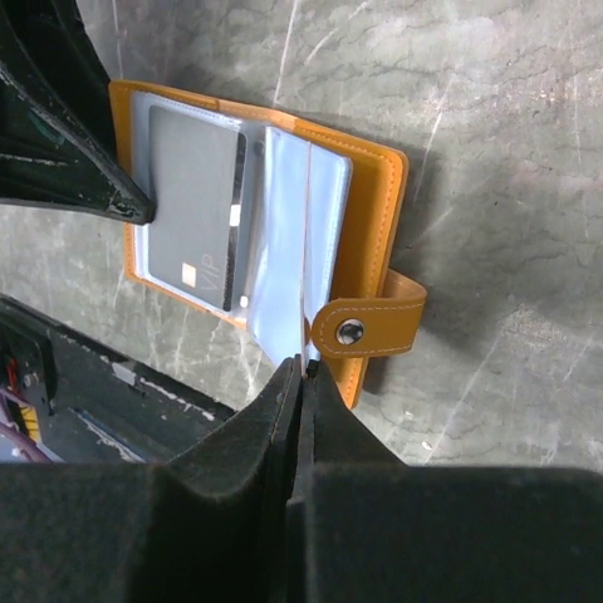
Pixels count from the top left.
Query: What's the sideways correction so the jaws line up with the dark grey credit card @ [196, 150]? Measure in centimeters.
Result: 5 centimeters left
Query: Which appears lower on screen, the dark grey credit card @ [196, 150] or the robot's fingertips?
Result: the robot's fingertips
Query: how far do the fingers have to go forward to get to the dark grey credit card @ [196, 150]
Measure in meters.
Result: roughly 0.12 meters
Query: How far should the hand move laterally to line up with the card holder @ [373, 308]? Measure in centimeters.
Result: 2 centimeters right
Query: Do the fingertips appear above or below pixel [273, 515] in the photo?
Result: above
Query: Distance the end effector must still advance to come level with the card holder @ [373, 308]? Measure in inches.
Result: roughly 1 inch
